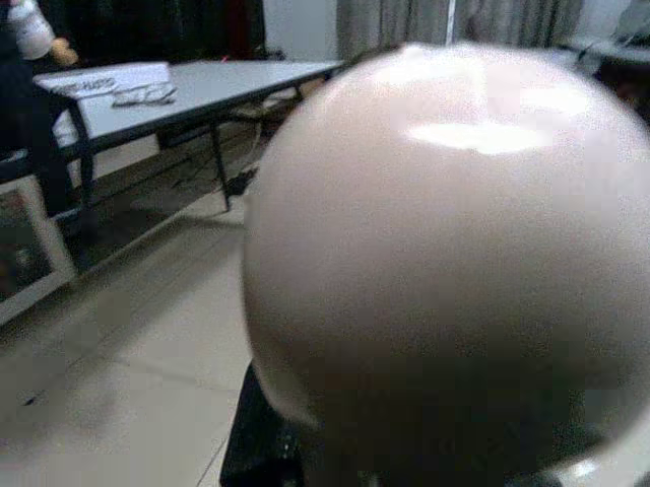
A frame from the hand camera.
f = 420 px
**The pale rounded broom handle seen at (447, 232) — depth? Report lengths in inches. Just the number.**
2.3

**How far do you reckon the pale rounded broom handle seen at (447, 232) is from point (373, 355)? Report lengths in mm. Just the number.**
22

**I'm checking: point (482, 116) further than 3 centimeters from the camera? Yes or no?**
yes

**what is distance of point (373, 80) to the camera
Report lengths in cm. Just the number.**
7.1

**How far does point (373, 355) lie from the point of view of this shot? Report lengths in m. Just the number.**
0.064

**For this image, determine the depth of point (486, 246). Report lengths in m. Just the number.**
0.057

